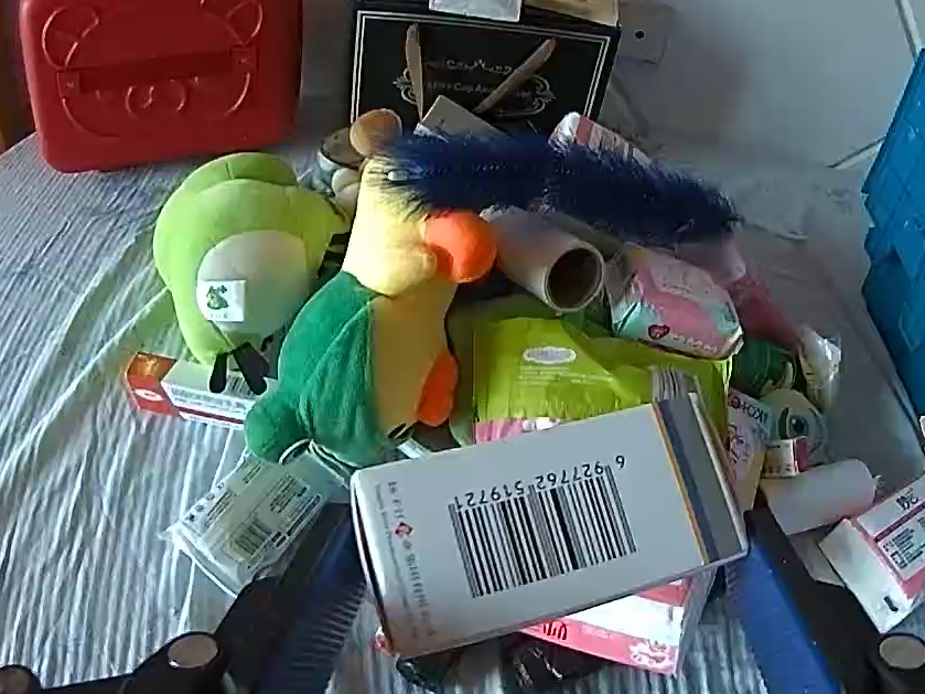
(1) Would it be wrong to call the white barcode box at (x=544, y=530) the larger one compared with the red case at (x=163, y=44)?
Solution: yes
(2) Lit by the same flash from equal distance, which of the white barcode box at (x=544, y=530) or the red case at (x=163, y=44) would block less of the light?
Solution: the white barcode box
